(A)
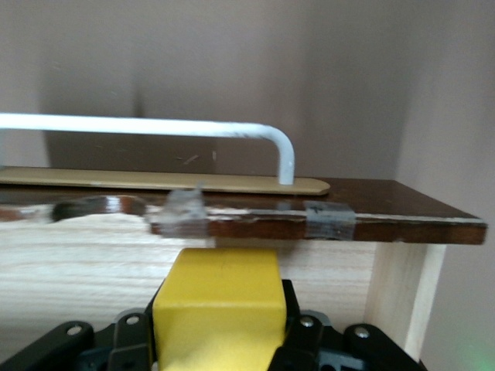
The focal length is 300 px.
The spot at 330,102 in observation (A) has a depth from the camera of 0.293 meters.
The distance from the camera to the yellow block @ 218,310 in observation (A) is 0.113 meters.
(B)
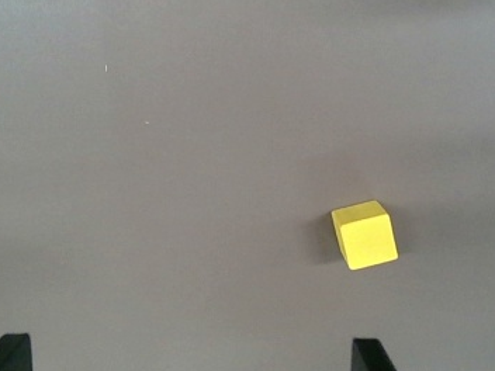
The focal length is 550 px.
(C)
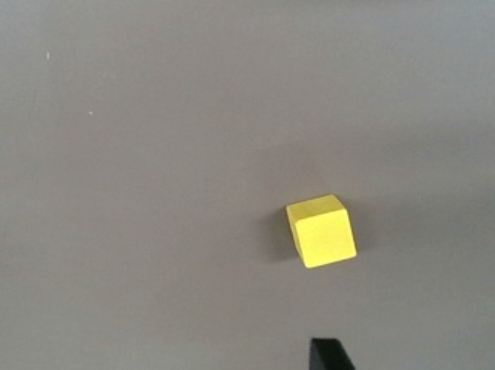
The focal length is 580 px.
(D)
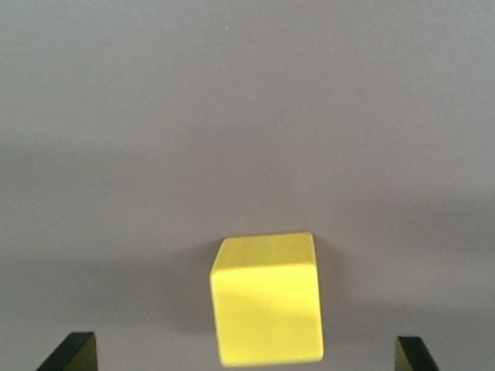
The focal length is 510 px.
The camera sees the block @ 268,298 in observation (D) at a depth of 0.243 meters.
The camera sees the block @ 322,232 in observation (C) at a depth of 0.553 meters.
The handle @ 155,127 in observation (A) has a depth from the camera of 0.157 meters.
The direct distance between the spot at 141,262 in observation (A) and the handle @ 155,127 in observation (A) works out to 0.098 meters.
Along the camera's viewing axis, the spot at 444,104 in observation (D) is 0.260 meters out.
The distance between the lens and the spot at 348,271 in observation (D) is 0.286 meters.
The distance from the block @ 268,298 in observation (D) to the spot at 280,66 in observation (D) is 0.118 meters.
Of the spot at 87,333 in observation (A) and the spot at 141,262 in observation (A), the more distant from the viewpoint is the spot at 141,262 in observation (A).
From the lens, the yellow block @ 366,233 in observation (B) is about 0.541 meters away.
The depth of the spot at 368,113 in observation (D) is 0.265 meters.
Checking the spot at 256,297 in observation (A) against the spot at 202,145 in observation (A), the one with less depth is the spot at 256,297 in observation (A).
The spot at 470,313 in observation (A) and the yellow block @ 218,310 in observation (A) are 0.394 meters apart.
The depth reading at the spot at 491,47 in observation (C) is 0.569 meters.
